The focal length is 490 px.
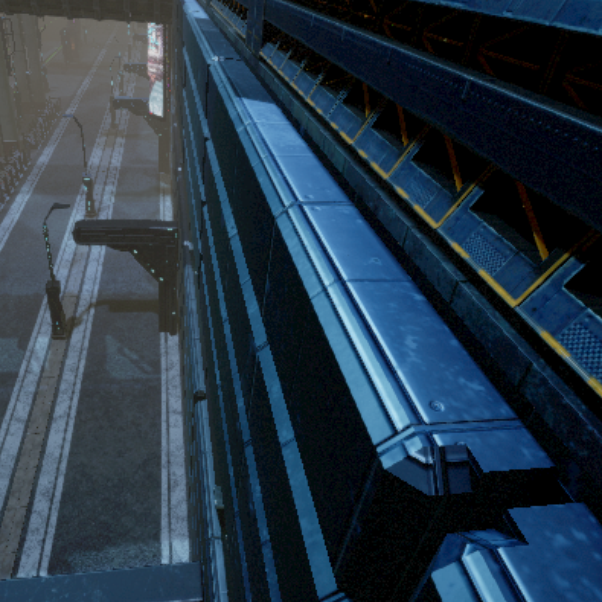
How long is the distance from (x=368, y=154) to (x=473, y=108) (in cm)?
84

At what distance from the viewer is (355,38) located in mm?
2649

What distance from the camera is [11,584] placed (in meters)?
6.95

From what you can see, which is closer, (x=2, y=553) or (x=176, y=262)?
(x=2, y=553)

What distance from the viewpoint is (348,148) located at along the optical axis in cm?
292

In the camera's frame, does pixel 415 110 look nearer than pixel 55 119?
Yes

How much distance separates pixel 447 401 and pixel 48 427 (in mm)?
16354

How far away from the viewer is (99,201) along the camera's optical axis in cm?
2828

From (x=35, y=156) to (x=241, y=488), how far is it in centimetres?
3642

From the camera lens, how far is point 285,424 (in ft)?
8.65

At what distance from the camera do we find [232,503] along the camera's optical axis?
435 cm

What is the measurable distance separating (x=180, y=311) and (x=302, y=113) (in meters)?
12.7

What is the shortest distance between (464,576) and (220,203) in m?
4.27

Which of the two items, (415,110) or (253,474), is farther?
(253,474)

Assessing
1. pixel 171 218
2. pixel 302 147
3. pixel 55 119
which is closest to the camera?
pixel 302 147

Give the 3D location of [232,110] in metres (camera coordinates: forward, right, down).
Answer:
(4.20, -0.62, -1.69)

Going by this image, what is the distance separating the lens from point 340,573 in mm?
1760

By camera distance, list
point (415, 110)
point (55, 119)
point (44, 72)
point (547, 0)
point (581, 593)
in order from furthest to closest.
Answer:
1. point (44, 72)
2. point (55, 119)
3. point (415, 110)
4. point (547, 0)
5. point (581, 593)

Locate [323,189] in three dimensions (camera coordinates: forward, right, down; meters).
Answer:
(2.80, 0.11, -0.64)

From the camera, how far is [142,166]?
3366 cm

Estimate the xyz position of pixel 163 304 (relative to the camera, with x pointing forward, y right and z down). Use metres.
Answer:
(18.69, -5.47, 0.09)

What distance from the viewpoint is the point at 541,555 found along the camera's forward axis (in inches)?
46.9

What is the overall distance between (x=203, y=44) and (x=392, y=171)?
19.7ft
